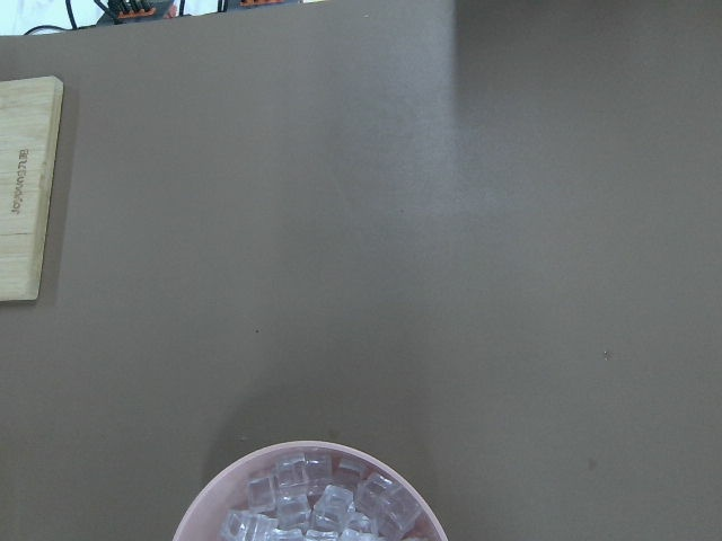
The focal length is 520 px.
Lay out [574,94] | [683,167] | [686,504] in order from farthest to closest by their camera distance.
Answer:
1. [574,94]
2. [683,167]
3. [686,504]

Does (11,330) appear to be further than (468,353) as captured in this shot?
Yes

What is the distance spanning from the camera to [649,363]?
42.4 centimetres

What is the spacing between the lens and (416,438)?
43.7 centimetres

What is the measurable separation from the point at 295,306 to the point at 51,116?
0.333 metres

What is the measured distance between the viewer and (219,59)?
21.53 inches

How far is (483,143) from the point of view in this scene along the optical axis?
1.592 ft

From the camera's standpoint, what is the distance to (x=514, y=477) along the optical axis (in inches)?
16.52

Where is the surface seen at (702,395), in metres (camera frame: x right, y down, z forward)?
(0.270, 0.100, 0.413)

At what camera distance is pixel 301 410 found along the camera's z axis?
17.95 inches

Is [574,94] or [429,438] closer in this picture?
[429,438]

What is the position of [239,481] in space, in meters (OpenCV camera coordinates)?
(-0.090, 0.156, 0.382)

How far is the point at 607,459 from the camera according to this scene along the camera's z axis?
41.3 cm

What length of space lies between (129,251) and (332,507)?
1.024ft

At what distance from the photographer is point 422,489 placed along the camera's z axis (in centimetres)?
42.8

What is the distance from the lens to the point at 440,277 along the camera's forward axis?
464mm

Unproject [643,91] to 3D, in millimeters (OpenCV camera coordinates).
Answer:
(256, -161, 474)

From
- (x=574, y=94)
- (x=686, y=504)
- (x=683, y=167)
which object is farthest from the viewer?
(x=574, y=94)

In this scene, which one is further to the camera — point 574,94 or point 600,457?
point 574,94

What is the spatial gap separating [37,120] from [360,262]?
0.375 m

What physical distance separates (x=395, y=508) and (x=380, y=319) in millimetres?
155

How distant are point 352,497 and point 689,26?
0.511 meters

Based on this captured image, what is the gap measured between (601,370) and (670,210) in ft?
0.497
